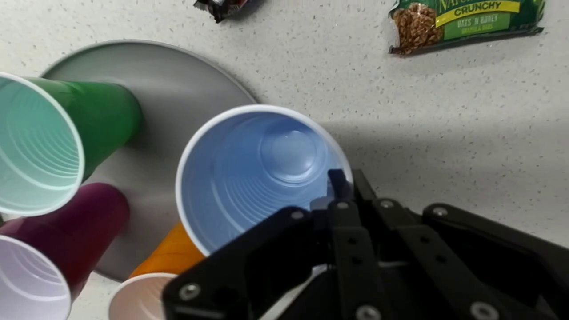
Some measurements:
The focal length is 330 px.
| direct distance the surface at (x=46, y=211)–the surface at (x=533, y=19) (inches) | 15.0 |
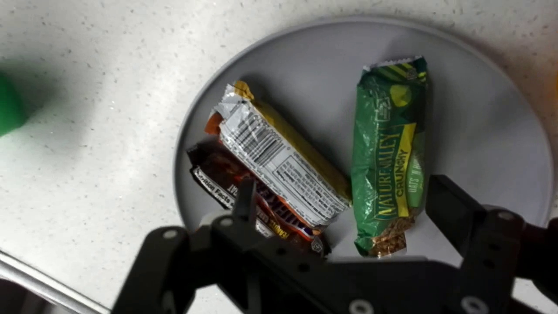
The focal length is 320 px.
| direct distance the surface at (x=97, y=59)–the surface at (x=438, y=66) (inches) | 9.1 |
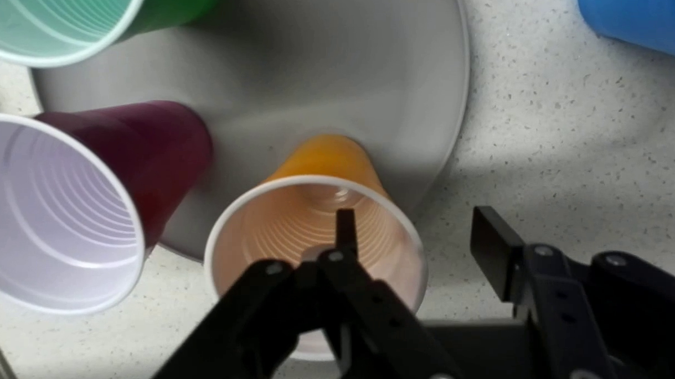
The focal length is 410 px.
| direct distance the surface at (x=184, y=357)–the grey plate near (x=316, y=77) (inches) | 7.8 |
